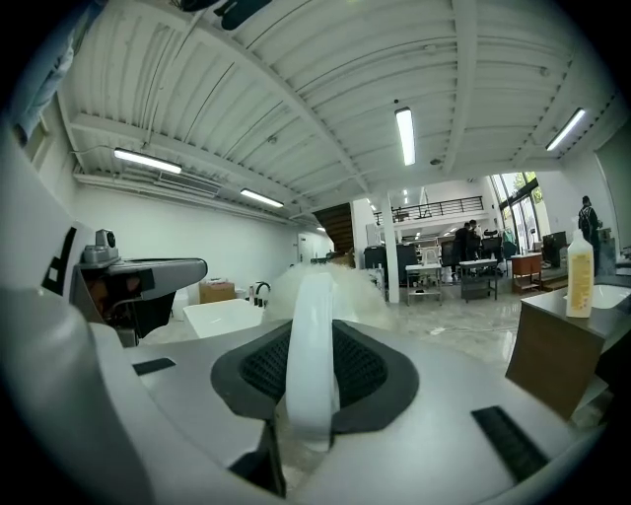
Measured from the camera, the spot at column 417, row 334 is one hundred fifty-three centimetres away.
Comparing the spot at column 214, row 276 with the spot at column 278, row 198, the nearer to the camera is the spot at column 214, row 276.
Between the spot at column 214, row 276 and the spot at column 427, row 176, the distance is five hundred eighty-four centimetres.
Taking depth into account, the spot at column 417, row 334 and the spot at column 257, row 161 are three hundred seventy-three centimetres apart.
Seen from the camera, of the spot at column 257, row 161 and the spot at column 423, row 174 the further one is the spot at column 423, row 174.
